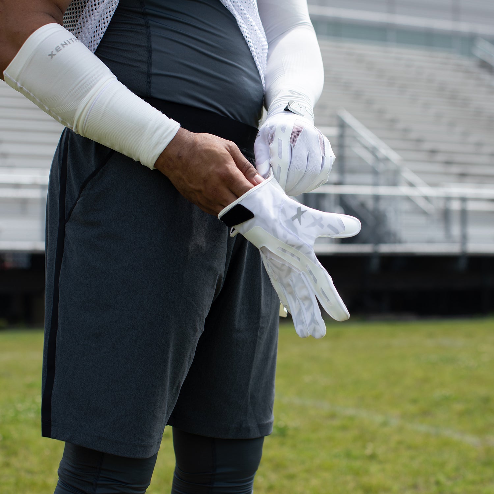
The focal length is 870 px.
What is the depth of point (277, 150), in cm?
113.6
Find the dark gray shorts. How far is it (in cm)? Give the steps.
Position in the image: (148, 313)
Opposite edges: (67, 130), (197, 433)
Size in the image = √((197 − 67)² + (433 − 130)²) = 330 px
Actual size ≈ 42.8 cm
Distance from the camera = focal length × actual size / size in the image = 870 × 42.8 / 330 = 112.8 cm
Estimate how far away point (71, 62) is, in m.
1.063
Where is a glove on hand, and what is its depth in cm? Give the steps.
Position in the image: (292, 250)
Opposite edges: (258, 185), (324, 333)
Size in the image = √((324 − 258)² + (333 − 185)²) = 162 px
Actual size ≈ 20.5 cm
Distance from the camera = focal length × actual size / size in the image = 870 × 20.5 / 162 = 110.1 cm
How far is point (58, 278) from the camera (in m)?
1.136
